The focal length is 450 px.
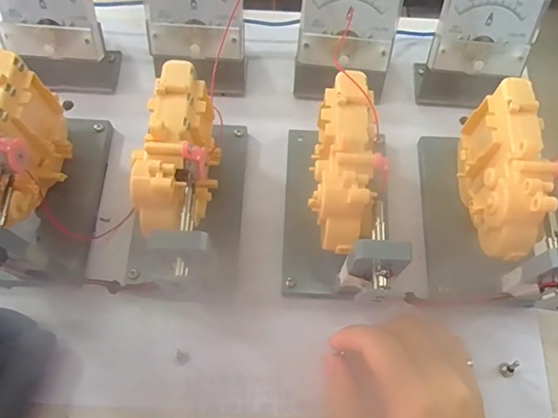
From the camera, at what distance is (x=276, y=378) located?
0.268 metres

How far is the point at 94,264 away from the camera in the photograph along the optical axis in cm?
29.2

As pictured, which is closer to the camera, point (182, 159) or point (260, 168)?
point (182, 159)

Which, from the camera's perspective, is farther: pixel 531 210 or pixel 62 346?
pixel 62 346

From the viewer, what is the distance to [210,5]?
12.12 inches

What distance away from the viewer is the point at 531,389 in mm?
267

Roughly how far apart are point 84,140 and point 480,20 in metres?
0.278

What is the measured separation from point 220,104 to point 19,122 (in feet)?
0.443

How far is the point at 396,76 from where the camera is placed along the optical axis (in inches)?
14.11

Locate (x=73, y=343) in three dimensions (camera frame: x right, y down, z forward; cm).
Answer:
(-12.8, 8.4, 27.7)

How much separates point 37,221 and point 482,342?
29.5 centimetres

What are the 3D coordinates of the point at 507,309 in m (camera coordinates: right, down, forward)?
(0.149, 0.066, 0.286)

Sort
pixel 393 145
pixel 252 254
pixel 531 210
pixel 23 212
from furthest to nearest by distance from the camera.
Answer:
pixel 393 145 > pixel 252 254 > pixel 23 212 > pixel 531 210

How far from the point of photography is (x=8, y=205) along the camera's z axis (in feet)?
0.805

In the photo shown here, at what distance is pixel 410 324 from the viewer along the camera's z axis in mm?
250

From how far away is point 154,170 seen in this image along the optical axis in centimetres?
23.1

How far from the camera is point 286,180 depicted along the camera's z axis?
316 mm

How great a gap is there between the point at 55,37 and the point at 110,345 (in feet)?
0.678

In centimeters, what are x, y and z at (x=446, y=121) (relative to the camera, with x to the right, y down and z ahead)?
(12.7, -6.6, 34.6)

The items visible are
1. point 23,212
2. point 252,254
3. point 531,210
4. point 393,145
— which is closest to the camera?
point 531,210

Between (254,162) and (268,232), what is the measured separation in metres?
0.052

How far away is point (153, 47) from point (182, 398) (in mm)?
229

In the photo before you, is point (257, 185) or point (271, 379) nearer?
point (271, 379)
